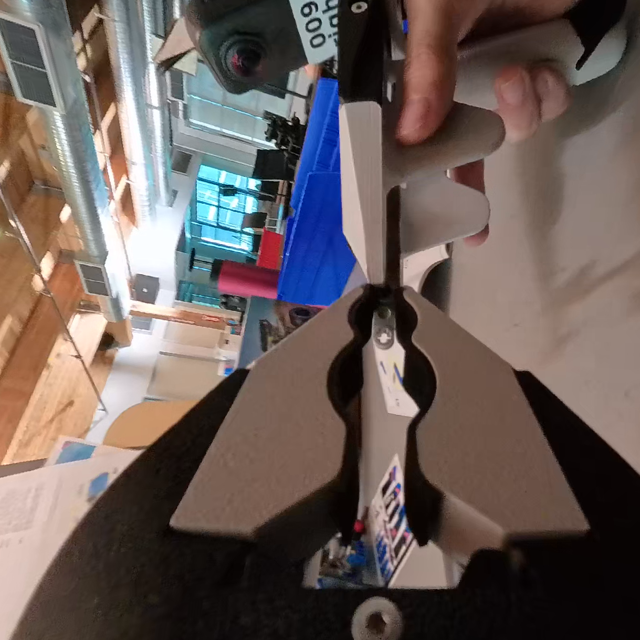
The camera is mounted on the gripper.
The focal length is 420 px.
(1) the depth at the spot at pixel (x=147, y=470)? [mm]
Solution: ~77 millimeters
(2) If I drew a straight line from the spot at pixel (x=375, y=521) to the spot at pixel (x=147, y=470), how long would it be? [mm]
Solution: ~344 millimeters
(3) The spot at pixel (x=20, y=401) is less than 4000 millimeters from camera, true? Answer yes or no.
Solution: No
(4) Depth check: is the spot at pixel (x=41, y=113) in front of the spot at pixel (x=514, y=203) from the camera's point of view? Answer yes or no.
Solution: No
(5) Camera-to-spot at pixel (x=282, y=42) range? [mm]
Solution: ~227 millimeters
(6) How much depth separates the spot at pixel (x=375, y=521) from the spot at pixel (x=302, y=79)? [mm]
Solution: ~2956 millimeters
